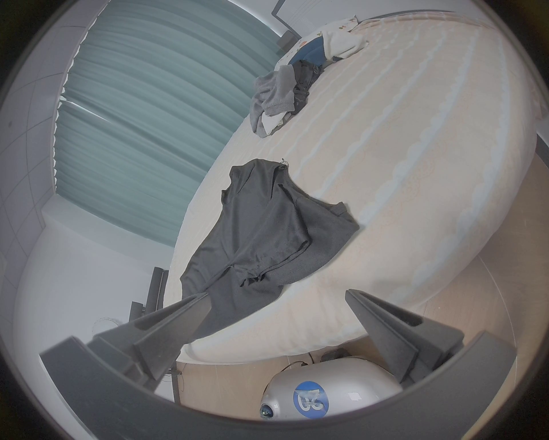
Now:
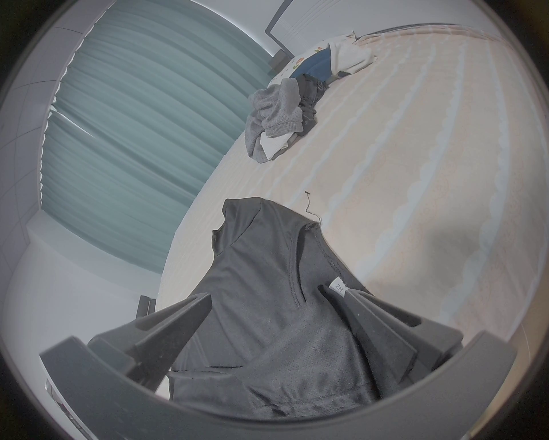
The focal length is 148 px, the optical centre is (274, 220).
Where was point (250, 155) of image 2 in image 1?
[254, 132]
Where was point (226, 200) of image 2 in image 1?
[233, 167]
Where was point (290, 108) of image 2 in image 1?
[284, 92]
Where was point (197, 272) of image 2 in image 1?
[208, 229]
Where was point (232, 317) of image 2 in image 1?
[231, 248]
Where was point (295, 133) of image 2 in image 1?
[288, 112]
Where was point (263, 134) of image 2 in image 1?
[264, 113]
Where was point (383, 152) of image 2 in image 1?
[341, 123]
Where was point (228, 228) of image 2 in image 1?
[233, 186]
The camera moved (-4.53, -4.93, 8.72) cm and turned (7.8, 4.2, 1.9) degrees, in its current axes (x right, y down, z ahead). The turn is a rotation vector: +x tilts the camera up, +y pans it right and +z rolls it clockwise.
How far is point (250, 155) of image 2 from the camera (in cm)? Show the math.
Match in image 1: (254, 132)
Lens distortion: too large to triangulate
Depth ≈ 47.4 cm
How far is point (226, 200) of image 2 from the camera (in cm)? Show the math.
Match in image 1: (233, 167)
Lens distortion: small
Corrected for the turn = (233, 167) rotated by (-7.8, -4.2, -1.9) degrees = (221, 189)
Disparity in y = 189 - 200 = -11 px
Pixels from centre = 189 - 220 = -31 px
Depth = (focal length × move down - pixels from centre × move ahead) / disparity = (148 × (-4.93) - (-31) × 8.72) / (-11) = (-729.64 - (-270.32)) / (-11) = -459.32 / (-11) = 41.8 cm
